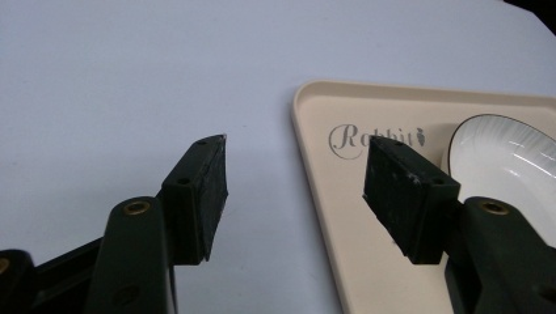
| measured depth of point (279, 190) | 19cm |
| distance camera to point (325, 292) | 16cm |
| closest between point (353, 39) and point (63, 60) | point (63, 60) |
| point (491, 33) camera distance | 42cm |
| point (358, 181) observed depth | 21cm |
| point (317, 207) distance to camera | 18cm |
